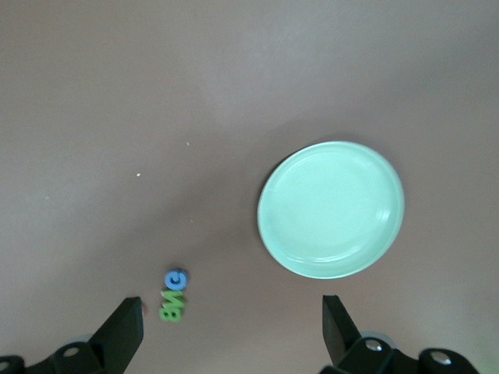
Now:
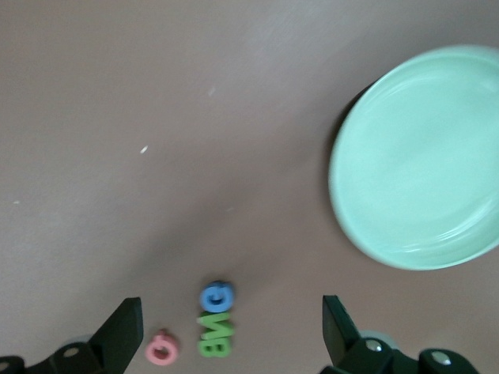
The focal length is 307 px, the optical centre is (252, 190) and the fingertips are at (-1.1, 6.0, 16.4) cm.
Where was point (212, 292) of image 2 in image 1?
[174, 276]
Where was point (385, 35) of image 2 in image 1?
[307, 123]
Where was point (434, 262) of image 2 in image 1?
[324, 274]
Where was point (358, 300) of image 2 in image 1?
[272, 293]
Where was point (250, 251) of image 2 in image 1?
[201, 250]
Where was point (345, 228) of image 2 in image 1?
[265, 241]
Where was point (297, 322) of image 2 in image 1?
[229, 303]
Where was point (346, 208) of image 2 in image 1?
[267, 227]
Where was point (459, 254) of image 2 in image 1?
[341, 271]
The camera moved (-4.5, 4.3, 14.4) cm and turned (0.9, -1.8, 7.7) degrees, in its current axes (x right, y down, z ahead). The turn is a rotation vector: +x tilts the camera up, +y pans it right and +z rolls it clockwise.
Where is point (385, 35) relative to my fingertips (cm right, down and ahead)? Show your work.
Match in image 1: (307, 123)
Lens distortion: small
Without the rotation = (307, 123) rotated by (-0.9, 1.8, -7.7) degrees = (308, 120)
Disparity in y = 120 - 35 = 85 px
Pixels from centre = 120 - 190 = -70 px
Depth = (focal length * move down - pixels from centre * move ahead) / disparity = (307 * 4.3 - (-70) * 14.4) / 85 = (1320.1 - (-1008)) / 85 = 2328.1 / 85 = 27.4 cm
Right of the camera ≈ 12.0 cm
Down from the camera ≈ -14.0 cm
From the fingertips = (right, down, depth) - fingertips = (12.0, -14.0, 27.4) - (-1.1, 6.0, 16.4) = (13.1, -20.0, 11.0) cm
Would closing now pinch that exact spot? no
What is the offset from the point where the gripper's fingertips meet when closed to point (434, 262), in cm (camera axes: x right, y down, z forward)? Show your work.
Match in image 1: (324, 274)
Lens distortion: small
Without the rotation = (324, 274) rotated by (-0.9, 1.8, -7.7) degrees = (346, 269)
Disparity in x = 346 - 434 = -88 px
Pixels from centre = 346 - 252 = 94 px
Depth = (focal length * move right - pixels from centre * move ahead) / disparity = (307 * (-4.5) - 94 * 14.4) / (-88) = (-1381.5 - 1353.6) / (-88) = -2735.1 / (-88) = 31.1 cm
Right of the camera ≈ 18.7 cm
Down from the camera ≈ 7.3 cm
From the fingertips = (right, down, depth) - fingertips = (18.7, 7.3, 31.1) - (-1.1, 6.0, 16.4) = (19.8, 1.3, 14.7) cm
Would closing now pinch that exact spot? no
